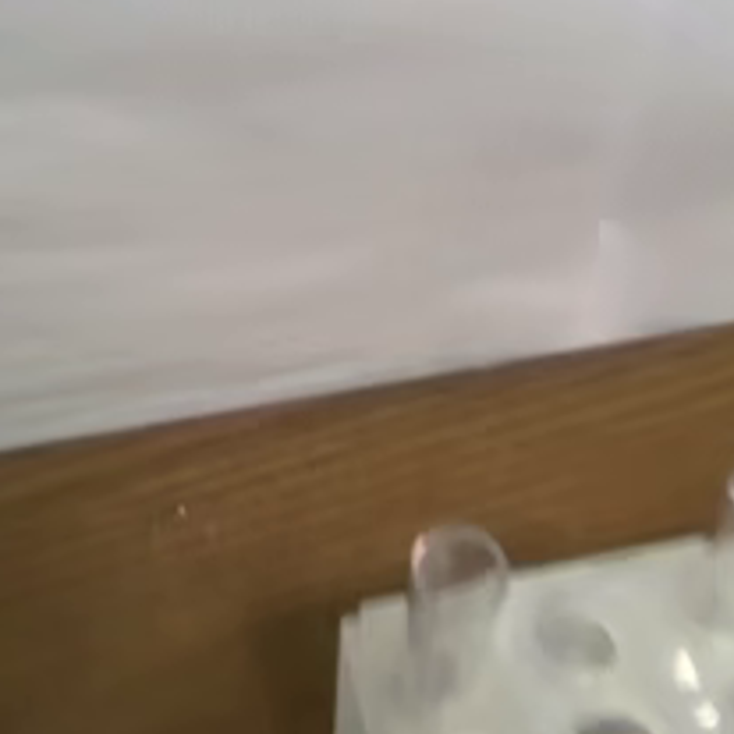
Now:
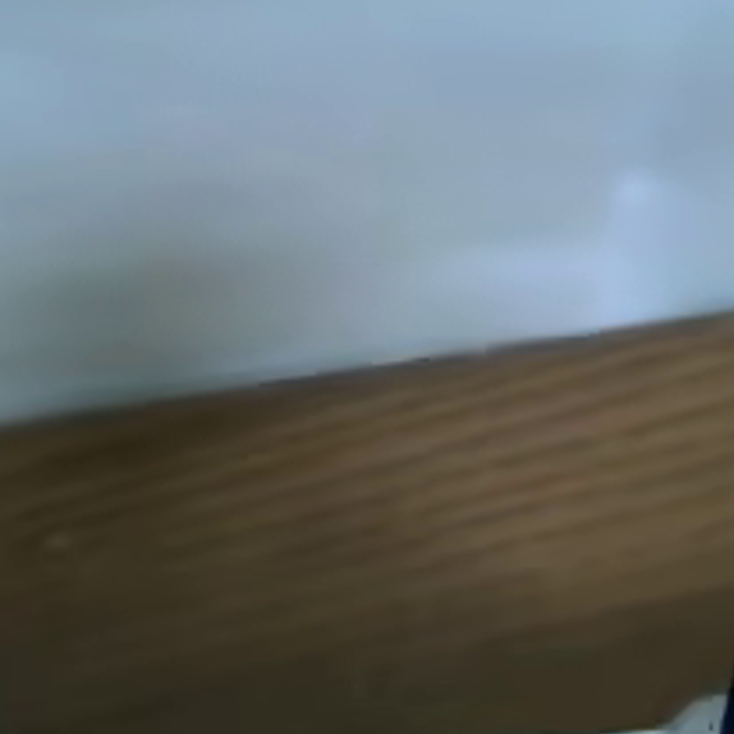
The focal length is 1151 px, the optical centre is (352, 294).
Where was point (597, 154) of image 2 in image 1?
[586, 202]
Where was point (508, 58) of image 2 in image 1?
[532, 128]
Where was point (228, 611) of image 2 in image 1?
[325, 557]
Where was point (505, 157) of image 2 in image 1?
[522, 204]
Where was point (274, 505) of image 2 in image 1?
[348, 480]
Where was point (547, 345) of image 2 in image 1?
[541, 360]
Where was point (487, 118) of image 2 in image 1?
[513, 173]
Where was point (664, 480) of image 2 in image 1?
[643, 452]
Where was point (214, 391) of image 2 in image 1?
[286, 401]
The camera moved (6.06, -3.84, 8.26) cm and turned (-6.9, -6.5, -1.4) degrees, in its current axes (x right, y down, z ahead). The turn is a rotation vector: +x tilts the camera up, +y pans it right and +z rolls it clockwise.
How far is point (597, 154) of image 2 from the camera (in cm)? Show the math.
In image 1: (586, 202)
Lens distortion: small
Corrected for the turn = (586, 202) rotated by (6.9, 6.5, 1.4) degrees = (735, 63)
Shift in x = 735 - 597 = 138 px
Pixels from centre = 735 - 352 = 383 px
Depth = (focal length · move right - pixels from centre · move ahead) / shift = (1151 · 6.06 - 383 · 8.26) / 138 = (6975.06 - 3163.58) / 138 = 3811.48 / 138 = 27.6 cm
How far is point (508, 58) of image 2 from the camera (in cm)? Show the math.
In image 1: (532, 128)
Lens distortion: small
Corrected for the turn = (532, 128) rotated by (6.9, 6.5, 1.4) degrees = (681, -17)
Shift in x = 681 - 508 = 173 px
Pixels from centre = 681 - 352 = 329 px
Depth = (focal length · move right - pixels from centre · move ahead) / shift = (1151 · 6.06 - 329 · 8.26) / 173 = (6975.06 - 2717.54) / 173 = 4257.52 / 173 = 24.6 cm
